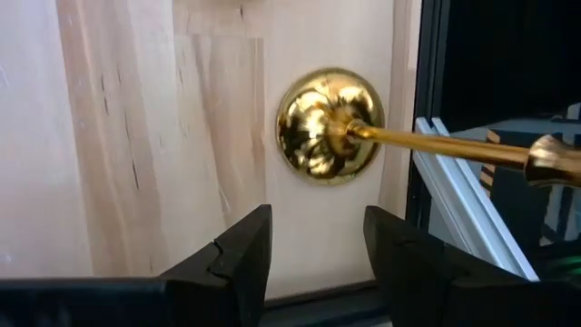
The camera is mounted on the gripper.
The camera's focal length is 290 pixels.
The actual distance between point x=278, y=124 and the rail at x=467, y=195 is close to 11.0 centimeters.
Of point x=278, y=124 and point x=124, y=102, the one with the larger depth is point x=278, y=124.
The z-distance from the camera to the rail at x=467, y=195 is 15.4 centimeters.
Between point x=132, y=199 and point x=45, y=54, the one more in the foreground is point x=45, y=54.
The image puts point x=73, y=211 at a depth of 14.7 centimeters.
Along the camera's viewing axis, point x=117, y=216 is 15.5 centimeters out.
The straight-line distance between point x=270, y=84 and point x=117, y=216 is 10.9 centimeters.
The distance between the camera and point x=270, y=84 comes out to 16.8 centimeters.
